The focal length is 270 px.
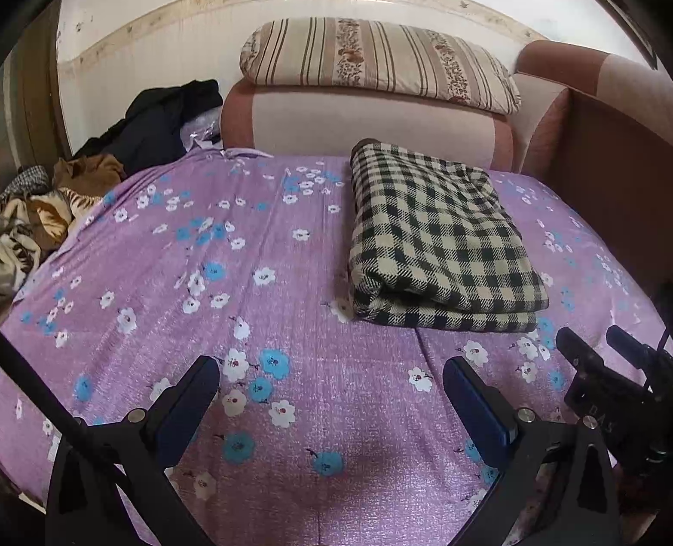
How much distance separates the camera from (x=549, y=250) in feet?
1.085

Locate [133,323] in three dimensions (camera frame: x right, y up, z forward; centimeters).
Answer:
(-19.3, -4.7, 19.4)

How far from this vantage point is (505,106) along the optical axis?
51.1cm

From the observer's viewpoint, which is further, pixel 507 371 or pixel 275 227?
pixel 275 227

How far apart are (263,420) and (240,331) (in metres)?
0.082

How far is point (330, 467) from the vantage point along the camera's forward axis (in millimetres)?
133

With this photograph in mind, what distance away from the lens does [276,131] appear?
0.553 m

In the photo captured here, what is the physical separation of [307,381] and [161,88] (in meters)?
0.959

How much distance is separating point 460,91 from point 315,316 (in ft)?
2.139

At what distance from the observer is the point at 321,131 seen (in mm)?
558

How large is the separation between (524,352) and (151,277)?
394 mm

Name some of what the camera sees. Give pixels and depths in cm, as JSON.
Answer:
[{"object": "striped pillow", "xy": [377, 59], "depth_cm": 47.0}, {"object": "pink cushion", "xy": [364, 119], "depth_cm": 54.5}, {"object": "purple flowered bedsheet", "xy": [256, 252], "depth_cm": 29.0}]

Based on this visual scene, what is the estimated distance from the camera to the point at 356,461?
0.137 metres

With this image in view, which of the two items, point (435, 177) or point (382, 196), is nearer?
point (382, 196)

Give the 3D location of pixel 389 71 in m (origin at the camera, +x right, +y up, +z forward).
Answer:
(0.125, 0.472, 0.475)

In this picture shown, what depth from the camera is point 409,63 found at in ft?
1.563

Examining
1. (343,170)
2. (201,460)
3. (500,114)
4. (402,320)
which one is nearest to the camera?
(201,460)

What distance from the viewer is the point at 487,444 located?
6.2 centimetres
